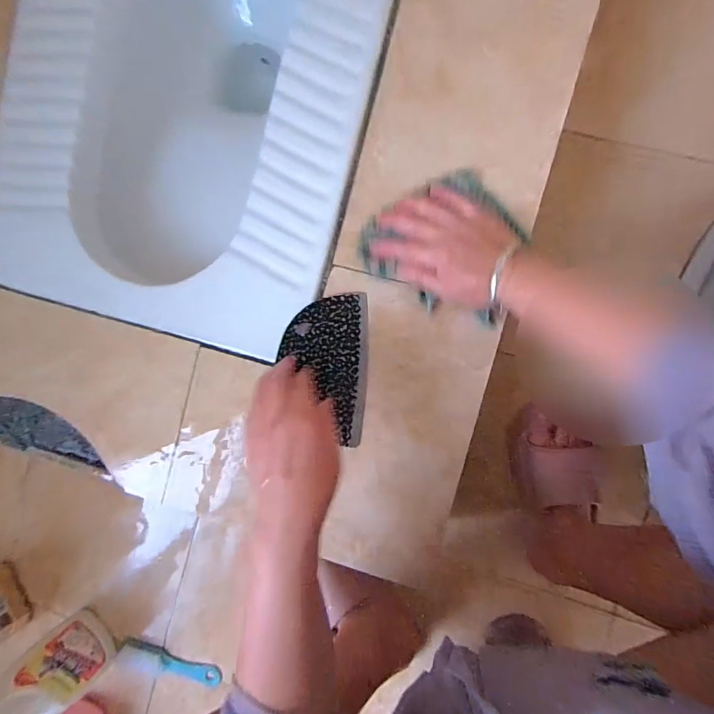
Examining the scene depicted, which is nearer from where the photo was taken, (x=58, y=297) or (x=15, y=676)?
(x=58, y=297)

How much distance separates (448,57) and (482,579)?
2.020 feet

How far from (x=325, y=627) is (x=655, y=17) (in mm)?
743

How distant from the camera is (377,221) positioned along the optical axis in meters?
0.404

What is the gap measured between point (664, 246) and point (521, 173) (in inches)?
11.32

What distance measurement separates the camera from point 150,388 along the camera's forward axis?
47.5 centimetres

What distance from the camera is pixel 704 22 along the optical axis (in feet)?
1.640

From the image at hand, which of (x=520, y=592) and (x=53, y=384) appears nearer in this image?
(x=53, y=384)

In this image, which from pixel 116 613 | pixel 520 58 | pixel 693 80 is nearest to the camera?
pixel 520 58

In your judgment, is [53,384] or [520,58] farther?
[53,384]

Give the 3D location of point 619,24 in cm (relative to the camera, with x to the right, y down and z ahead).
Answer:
(32.0, -40.6, 50.5)

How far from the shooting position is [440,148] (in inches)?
15.95

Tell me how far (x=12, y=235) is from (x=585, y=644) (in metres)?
0.806

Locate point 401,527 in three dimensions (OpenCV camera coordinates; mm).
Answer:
(47, 179, 433)

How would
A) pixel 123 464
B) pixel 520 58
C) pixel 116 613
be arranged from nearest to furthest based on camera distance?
pixel 520 58, pixel 123 464, pixel 116 613

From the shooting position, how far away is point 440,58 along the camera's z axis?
40.2 centimetres

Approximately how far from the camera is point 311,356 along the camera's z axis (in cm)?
41.9

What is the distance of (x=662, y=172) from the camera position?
1.717ft

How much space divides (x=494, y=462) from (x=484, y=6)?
52.2cm

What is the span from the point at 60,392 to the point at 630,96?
78.1 centimetres

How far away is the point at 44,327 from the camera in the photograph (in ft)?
1.538

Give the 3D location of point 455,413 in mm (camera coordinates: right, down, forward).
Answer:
(99, 57, 416)

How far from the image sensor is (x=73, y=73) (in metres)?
0.456
